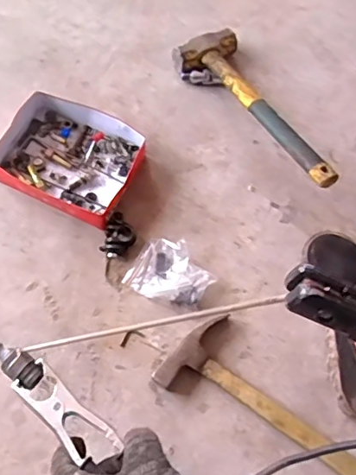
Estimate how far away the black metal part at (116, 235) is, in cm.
76.1
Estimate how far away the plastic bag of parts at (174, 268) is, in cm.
73.8
